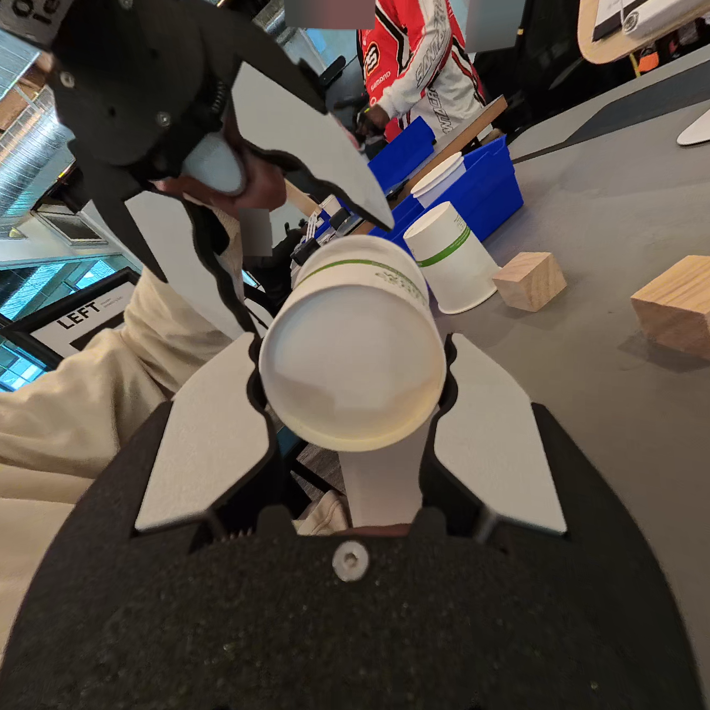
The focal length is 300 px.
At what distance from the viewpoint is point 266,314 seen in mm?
4645

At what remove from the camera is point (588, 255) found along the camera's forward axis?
0.956 feet

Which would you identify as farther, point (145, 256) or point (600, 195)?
point (600, 195)

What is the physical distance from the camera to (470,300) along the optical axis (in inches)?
14.04

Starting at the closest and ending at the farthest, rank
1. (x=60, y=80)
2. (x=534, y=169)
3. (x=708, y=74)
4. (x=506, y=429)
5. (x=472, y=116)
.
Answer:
(x=506, y=429), (x=60, y=80), (x=708, y=74), (x=534, y=169), (x=472, y=116)

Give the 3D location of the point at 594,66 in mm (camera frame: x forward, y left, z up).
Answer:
(1087, -875, 1053)

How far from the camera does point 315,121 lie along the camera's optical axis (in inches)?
5.24

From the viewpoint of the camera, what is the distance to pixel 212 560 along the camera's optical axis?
1.93 inches

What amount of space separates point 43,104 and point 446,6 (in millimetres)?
3254

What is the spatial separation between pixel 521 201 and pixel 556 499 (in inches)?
20.76

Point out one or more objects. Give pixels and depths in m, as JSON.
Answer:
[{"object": "grey tabletop", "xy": [576, 403], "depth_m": 0.198}]

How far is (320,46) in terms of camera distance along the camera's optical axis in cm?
392.2

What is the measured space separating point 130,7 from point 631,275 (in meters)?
0.346

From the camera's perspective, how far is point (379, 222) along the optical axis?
14.8 centimetres

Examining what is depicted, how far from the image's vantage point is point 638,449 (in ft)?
0.523

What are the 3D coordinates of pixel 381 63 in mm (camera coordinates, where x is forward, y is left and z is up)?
(1080, -97, 1059)

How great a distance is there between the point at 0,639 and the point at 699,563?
401mm

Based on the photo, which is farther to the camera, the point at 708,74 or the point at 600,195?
the point at 708,74
